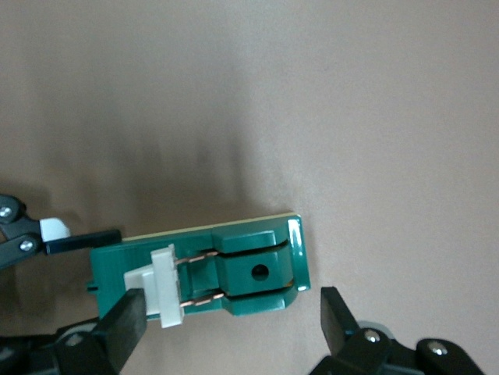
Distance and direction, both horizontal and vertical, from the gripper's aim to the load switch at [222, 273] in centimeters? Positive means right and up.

-0.4, 1.7

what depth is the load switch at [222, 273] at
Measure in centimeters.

15.6

